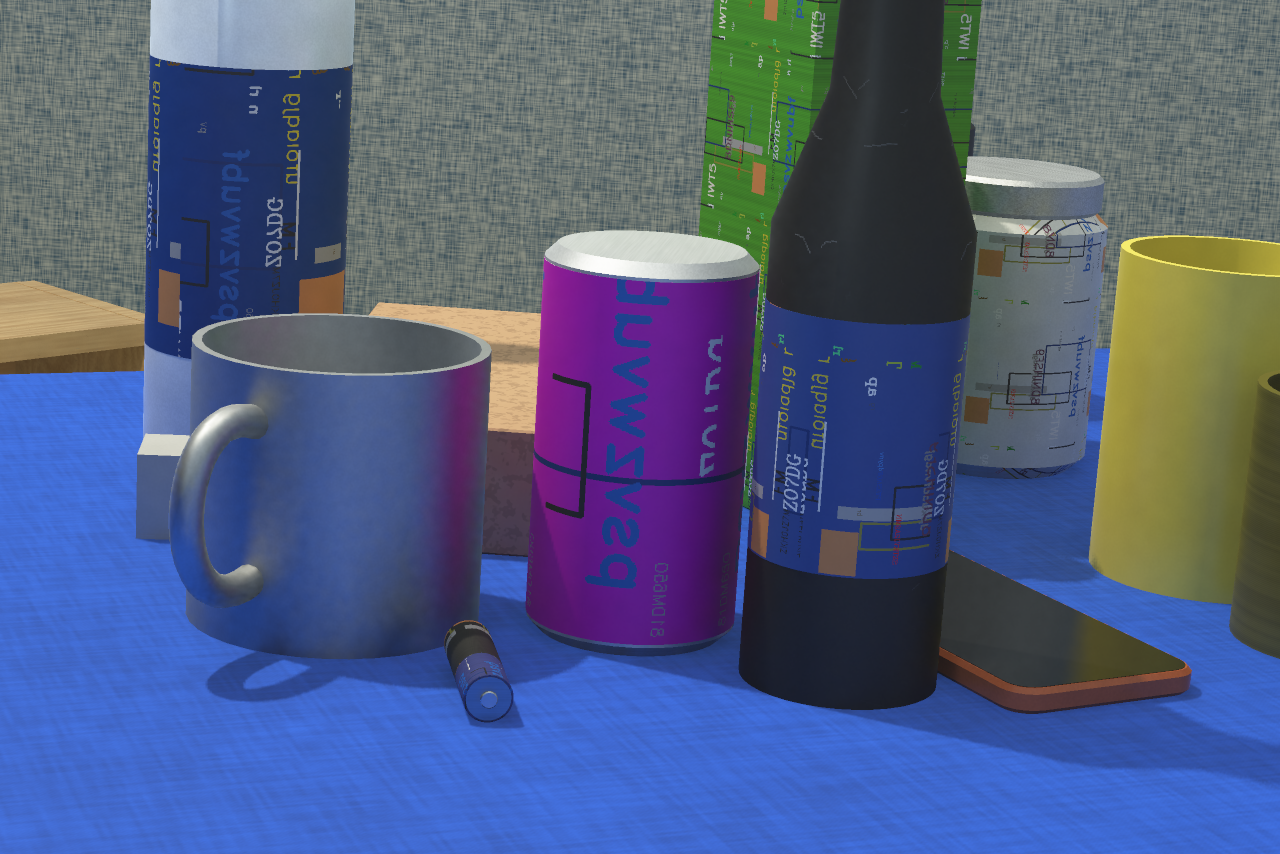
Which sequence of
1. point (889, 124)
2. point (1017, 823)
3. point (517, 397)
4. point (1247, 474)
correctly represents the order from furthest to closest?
1. point (517, 397)
2. point (1247, 474)
3. point (889, 124)
4. point (1017, 823)

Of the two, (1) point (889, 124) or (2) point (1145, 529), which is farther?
(2) point (1145, 529)

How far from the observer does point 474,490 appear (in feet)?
2.676

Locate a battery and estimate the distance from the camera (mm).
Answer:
(478, 671), 750 mm

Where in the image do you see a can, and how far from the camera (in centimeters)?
[640,440], 79.6 centimeters

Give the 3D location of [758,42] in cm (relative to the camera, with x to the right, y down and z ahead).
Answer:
(4.3, -13.9, 96.6)

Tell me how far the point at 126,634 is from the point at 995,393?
1.277 feet

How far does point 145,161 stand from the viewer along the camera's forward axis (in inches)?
152.18

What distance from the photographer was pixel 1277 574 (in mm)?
850

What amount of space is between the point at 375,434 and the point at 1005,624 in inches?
8.32

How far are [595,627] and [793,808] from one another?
12.9 cm

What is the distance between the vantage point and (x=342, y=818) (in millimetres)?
675

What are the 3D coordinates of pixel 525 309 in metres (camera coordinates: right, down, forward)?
(-0.168, -0.173, 3.918)

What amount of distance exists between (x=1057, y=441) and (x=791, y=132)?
193 mm

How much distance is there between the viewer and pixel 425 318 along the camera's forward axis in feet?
3.546

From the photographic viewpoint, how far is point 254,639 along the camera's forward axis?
79.9cm

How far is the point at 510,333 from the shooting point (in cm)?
106.2

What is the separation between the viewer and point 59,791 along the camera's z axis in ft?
2.234

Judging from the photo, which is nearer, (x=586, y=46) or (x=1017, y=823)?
(x=1017, y=823)
